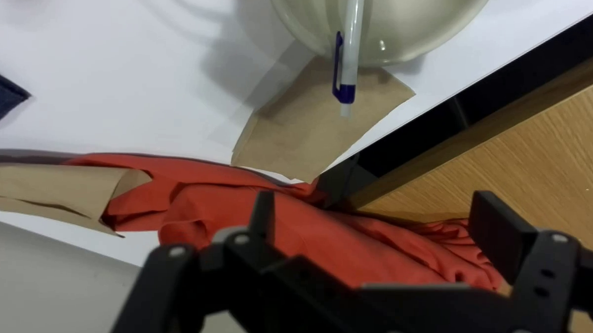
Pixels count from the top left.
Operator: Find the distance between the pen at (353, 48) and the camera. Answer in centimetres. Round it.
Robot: It's about 22 centimetres away.
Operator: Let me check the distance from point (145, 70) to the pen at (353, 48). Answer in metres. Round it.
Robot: About 0.19 metres.
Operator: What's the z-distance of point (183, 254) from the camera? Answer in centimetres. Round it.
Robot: That's 11 centimetres.
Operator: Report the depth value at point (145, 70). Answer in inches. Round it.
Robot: Maybe 12 inches.
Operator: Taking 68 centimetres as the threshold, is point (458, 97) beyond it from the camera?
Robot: No
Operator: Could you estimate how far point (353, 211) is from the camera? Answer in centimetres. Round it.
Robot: Roughly 52 centimetres.
